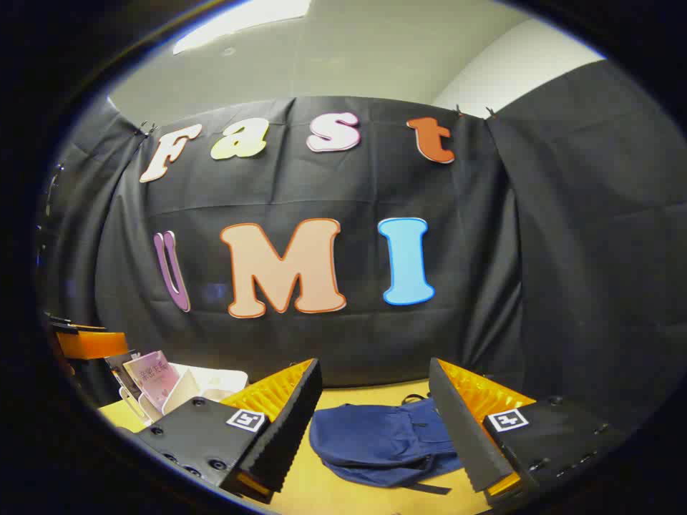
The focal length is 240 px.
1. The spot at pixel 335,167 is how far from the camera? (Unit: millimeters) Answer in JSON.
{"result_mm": 694}
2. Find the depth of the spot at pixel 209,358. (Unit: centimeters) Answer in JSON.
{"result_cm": 60.1}
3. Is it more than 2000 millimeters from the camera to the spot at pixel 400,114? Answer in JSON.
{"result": false}
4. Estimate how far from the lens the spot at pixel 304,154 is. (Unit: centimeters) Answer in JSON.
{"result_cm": 69.2}
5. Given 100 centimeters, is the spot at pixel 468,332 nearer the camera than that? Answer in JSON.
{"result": true}
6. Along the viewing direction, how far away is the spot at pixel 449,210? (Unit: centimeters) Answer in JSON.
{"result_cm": 72.8}
